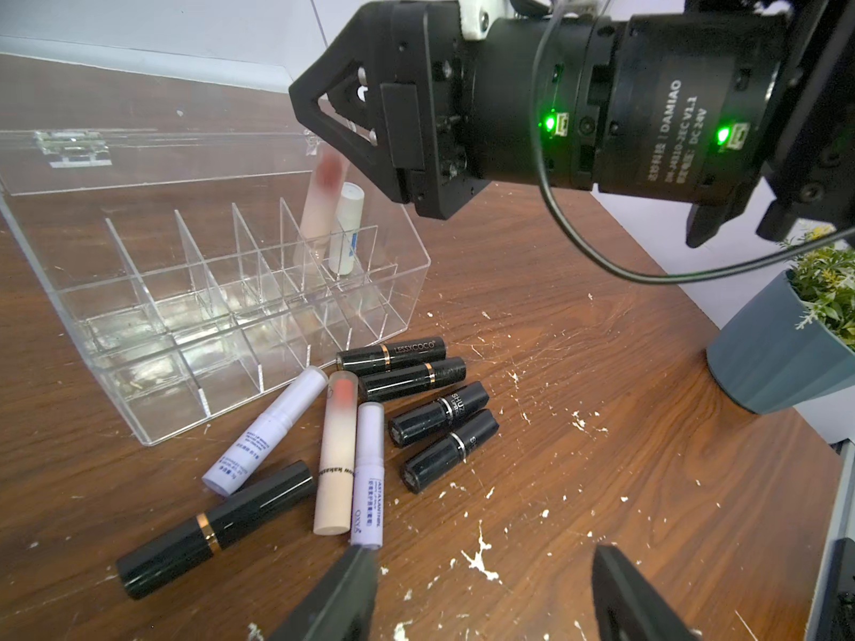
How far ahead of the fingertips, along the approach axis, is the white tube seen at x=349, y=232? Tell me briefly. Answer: Something like 22.7 centimeters.
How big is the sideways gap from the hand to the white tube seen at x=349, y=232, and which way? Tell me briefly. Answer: Roughly 10.1 centimeters to the left.
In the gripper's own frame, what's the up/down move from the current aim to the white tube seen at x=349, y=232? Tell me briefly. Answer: Should be 3.6 centimeters up.
